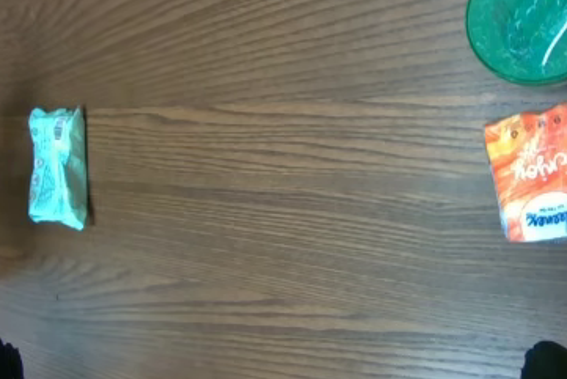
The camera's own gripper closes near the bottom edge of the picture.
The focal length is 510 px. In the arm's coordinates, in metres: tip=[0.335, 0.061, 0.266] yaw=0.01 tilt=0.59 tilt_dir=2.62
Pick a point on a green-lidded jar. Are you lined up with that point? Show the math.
Green-lidded jar: at (544, 8)
Where the gripper would land: (492, 181)
Offset right in the image ≈ 0.028 m
Offset up in the image ≈ 0.093 m
Image right, in the arm's axes = (cos(yaw), sin(yaw)) = (cos(0.01), sin(0.01)) = (1.000, 0.010)
Image up, in the arm's axes = (-sin(yaw), cos(yaw)) = (-0.010, 1.000)
Move = offset right * image right + offset up * image up = 0.028 * (1.000, 0.010) + 0.093 * (-0.010, 1.000) = (0.027, 0.093) m
New position = tip + move = (0.335, 0.061) + (0.027, 0.093) = (0.362, 0.154) m
Length of the move = sqrt(0.027^2 + 0.093^2) = 0.097 m
Lined up (within 0.02 m)? 0.097 >= 0.02, so no
